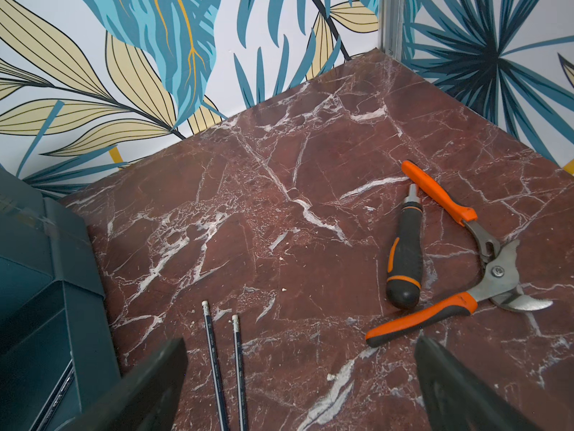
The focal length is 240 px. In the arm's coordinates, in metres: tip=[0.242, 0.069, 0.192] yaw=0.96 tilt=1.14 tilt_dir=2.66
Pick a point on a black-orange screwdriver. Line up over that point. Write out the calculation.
Black-orange screwdriver: pixel (405, 261)
Where the gripper would land: (349, 389)
Error right in the picture ≈ 0.074 m
Error up in the picture ≈ 0.098 m
Picture right, in the arm's axes = (cos(yaw), sin(yaw)) = (cos(0.96), sin(0.96)) = (0.574, 0.819)
Picture up, in the arm's axes = (-sin(yaw), cos(yaw)) = (-0.819, 0.574)
Move = error right × picture right + error up × picture up = 0.074 × (0.574, 0.819) + 0.098 × (-0.819, 0.574) = (-0.038, 0.117) m
New position = tip + move = (0.242, 0.069) + (-0.038, 0.117) = (0.204, 0.186) m
Length of the move = √((-0.038)² + 0.117²) = 0.123 m
Lined up before moving (within 0.02 m)? 0.123 ≥ 0.02, so no
